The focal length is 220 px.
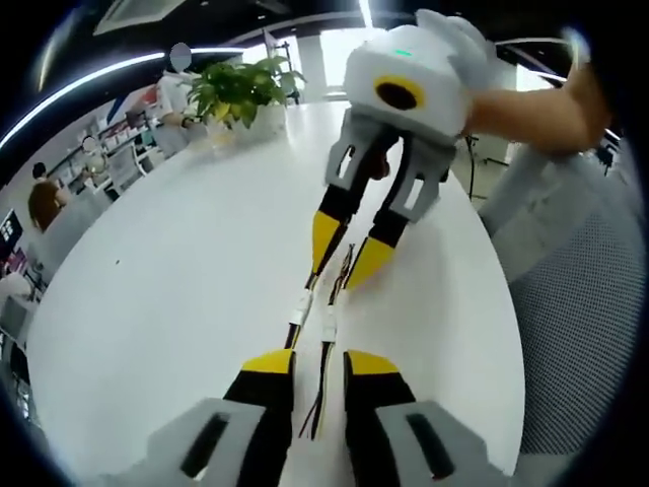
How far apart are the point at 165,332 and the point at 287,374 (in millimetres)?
181

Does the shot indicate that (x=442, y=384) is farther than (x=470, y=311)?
No

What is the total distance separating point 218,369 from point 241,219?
0.689 ft

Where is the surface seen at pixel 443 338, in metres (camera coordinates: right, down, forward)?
(0.102, 0.072, 0.147)

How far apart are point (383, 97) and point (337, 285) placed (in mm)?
158

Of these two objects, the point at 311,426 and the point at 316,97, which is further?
the point at 316,97

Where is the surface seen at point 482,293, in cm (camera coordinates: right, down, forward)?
(16.2, 4.2, 16.9)

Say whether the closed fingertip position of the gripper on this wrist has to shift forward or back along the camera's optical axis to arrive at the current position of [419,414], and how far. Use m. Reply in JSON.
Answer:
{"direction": "back", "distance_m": 0.076}

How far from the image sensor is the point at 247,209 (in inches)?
12.30

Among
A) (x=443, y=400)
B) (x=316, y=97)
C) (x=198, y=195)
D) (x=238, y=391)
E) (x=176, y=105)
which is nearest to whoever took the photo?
(x=238, y=391)

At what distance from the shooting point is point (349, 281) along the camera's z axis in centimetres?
16.2

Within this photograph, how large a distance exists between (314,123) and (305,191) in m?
0.585

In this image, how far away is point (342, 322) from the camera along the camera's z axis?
17.2 cm

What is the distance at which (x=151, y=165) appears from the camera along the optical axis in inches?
79.13

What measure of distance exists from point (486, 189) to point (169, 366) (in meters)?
2.570

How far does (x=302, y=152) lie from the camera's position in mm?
472

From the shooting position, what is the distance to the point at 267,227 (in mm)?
273

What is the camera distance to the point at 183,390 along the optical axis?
13.0 centimetres

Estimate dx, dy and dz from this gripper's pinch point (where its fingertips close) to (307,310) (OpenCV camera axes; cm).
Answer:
(-0.9, 0.0, 5.5)

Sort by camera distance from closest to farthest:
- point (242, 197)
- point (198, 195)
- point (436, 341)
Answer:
point (436, 341) → point (242, 197) → point (198, 195)

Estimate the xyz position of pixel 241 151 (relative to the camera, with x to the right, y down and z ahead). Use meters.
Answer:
(-0.244, -0.308, 0.572)

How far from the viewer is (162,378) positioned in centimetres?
13.5

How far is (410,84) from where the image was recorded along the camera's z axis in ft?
0.247

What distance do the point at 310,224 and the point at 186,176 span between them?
50.2cm

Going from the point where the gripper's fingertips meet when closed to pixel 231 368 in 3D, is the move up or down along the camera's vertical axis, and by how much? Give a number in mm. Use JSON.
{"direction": "down", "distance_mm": 46}

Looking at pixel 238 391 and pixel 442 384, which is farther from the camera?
pixel 442 384

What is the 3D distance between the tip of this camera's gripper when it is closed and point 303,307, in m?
0.054
